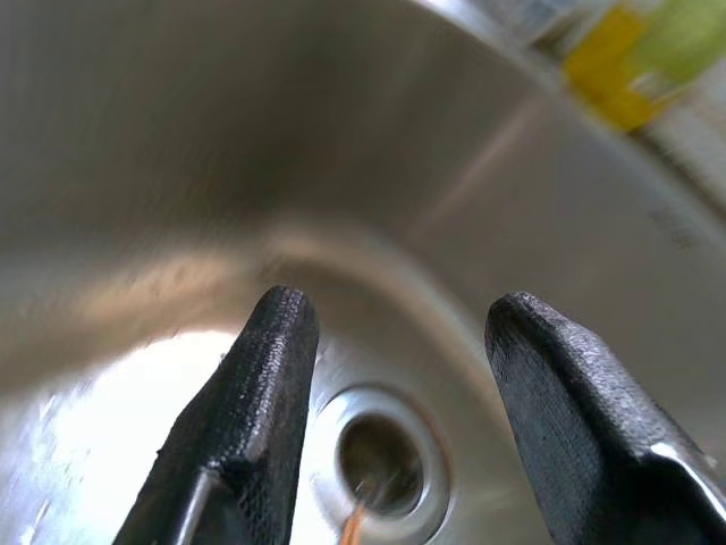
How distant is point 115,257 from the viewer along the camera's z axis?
0.829ft

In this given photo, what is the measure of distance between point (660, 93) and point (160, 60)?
0.887 ft

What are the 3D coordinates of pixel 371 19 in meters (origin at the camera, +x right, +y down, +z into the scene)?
(0.005, -0.131, 0.242)

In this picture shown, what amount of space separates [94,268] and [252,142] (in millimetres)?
110

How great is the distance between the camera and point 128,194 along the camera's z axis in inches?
9.27

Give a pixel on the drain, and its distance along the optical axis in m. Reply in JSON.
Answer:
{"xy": [381, 460], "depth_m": 0.302}

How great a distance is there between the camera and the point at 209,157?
0.836 feet

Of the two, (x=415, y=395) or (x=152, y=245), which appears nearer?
(x=152, y=245)

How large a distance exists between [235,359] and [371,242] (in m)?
0.302

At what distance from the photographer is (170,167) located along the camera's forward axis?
0.791 ft

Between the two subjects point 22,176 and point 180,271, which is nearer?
point 22,176

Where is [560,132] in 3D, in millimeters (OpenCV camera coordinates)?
(127, -87, 294)

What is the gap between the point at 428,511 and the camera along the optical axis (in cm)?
29.5

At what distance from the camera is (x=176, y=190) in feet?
0.844

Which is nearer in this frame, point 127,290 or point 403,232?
point 127,290

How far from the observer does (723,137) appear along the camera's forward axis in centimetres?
30.0

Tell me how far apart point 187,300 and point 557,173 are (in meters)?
0.255

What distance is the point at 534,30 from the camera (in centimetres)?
29.3
